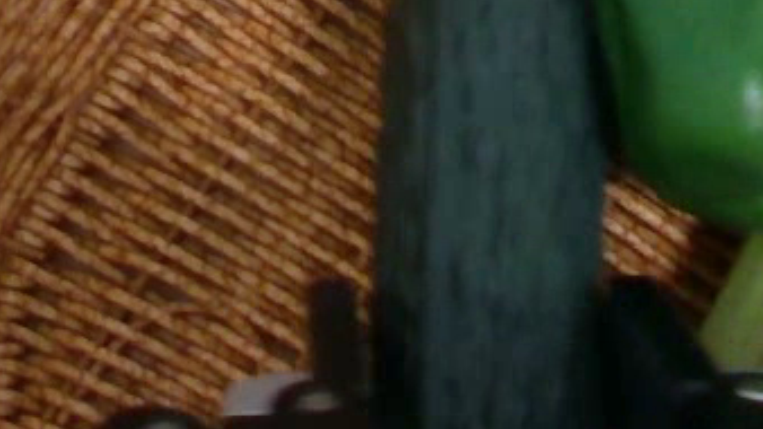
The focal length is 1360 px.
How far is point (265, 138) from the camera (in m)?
0.25
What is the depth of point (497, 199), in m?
0.19
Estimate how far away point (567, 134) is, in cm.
19.9
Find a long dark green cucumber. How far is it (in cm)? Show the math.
Pixel: (493, 136)
Endpoints: (385, 96), (601, 109)
Span in the image = √((601 - 385)² + (109 - 96)²) = 216 px
Actual span ≈ 3.2 cm
Depth = focal length · actual span / span in the image = 1360 · 3.2 / 216 = 20.1 cm
